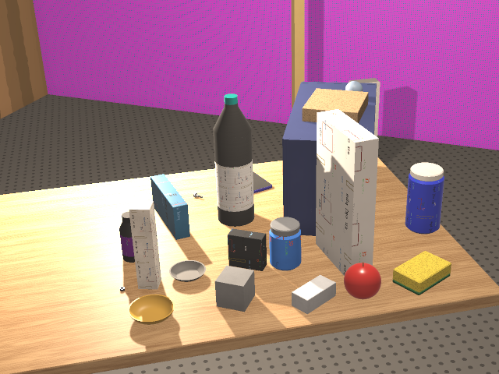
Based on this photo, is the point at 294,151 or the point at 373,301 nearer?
the point at 373,301

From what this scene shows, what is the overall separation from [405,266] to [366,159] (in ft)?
0.857

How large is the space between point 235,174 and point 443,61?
2.599 meters

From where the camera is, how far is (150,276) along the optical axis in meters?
1.523

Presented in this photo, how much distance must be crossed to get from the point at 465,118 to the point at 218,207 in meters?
2.650

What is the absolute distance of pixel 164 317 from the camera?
4.636 ft

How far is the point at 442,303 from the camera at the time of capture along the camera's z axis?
146.4cm

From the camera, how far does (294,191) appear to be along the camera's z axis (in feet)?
5.475

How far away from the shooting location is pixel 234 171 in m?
1.698

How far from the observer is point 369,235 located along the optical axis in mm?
1498

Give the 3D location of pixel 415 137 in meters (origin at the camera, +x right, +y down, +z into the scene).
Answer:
(0.947, -0.282, 4.225)

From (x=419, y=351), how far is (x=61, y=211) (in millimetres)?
1377

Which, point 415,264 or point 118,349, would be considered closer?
point 118,349

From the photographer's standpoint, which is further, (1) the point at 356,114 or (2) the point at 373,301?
(1) the point at 356,114

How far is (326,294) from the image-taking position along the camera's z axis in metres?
1.469

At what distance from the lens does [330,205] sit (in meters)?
1.560

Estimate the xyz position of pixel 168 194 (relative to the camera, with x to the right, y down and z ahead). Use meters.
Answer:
(-0.190, 0.017, 1.736)

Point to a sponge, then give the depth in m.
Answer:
(422, 273), 1.502 m
